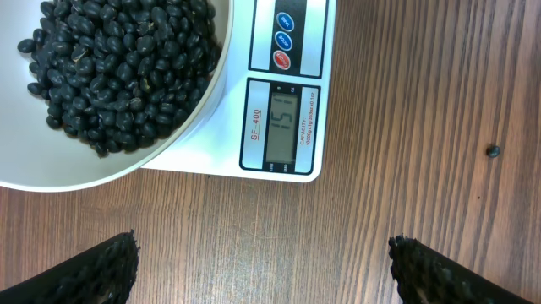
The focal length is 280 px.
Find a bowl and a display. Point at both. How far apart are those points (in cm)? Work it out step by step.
Bowl: at (49, 164), depth ≈ 15.0 cm
Display: at (284, 101), depth ≈ 20.3 cm
Difference in the image plane ≈ 13.9 cm
Depth difference = 20.3 - 15.0 = 5.3 cm
Straight-line distance = √(difference in the image plane² + depth difference²) = √(13.9² + 5.3²) = 14.9 cm
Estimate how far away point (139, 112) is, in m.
0.169
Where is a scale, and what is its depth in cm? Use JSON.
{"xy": [258, 140], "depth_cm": 20.2}
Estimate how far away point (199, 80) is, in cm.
17.9
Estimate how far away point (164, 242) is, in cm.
22.4
